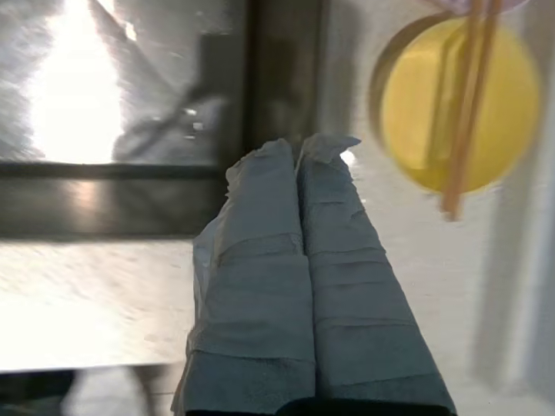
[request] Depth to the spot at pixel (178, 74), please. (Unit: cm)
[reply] About 53.8 centimetres.
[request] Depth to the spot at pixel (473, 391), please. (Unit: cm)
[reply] About 44.9 centimetres.
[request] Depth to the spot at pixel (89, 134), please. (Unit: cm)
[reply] About 52.6 centimetres.
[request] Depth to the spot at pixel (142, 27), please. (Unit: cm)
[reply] About 52.0 centimetres.
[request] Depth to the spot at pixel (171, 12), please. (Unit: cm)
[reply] About 52.2 centimetres.
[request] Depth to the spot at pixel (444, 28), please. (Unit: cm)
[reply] About 35.4 centimetres.
